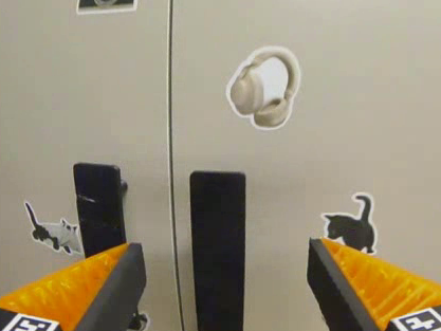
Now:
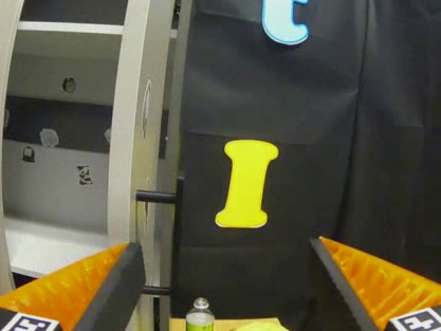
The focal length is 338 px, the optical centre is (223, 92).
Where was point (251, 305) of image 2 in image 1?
hidden
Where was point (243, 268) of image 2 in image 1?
hidden
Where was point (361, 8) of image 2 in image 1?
out of view
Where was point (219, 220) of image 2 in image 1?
hidden
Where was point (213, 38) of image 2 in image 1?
out of view
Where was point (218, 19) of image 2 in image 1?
out of view
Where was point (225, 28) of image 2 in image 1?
out of view
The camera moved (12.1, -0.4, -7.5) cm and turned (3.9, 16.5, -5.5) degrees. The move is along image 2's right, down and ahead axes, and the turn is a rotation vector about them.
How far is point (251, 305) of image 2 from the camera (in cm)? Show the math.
Same point in image 1: hidden, so can't triangulate
Depth by eye ≈ 45.1 cm
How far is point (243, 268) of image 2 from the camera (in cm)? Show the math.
Same point in image 1: hidden, so can't triangulate
Depth by eye ≈ 45.9 cm
